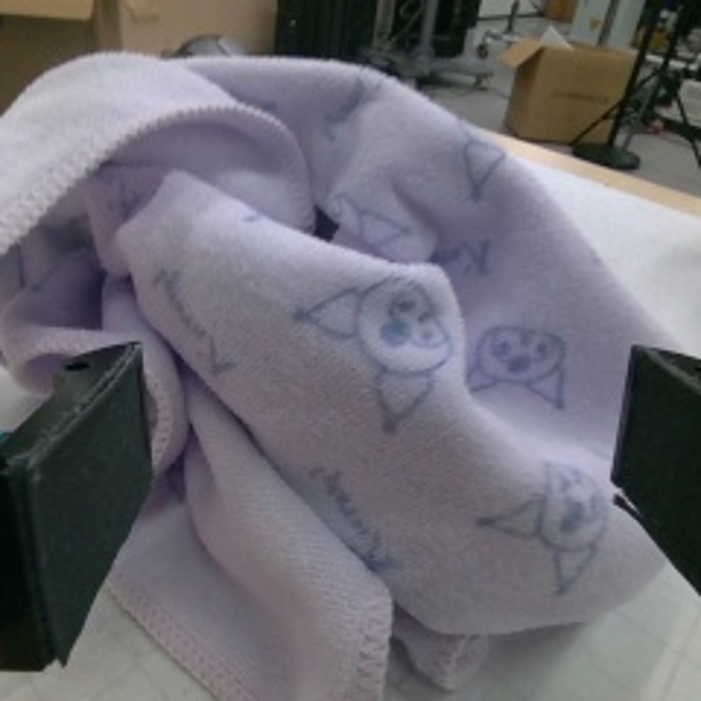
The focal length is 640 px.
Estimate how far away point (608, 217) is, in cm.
40.6
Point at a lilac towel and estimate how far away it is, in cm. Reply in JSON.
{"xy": [240, 211], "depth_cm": 14.1}
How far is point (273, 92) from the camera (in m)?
0.174
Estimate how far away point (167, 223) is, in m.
0.142
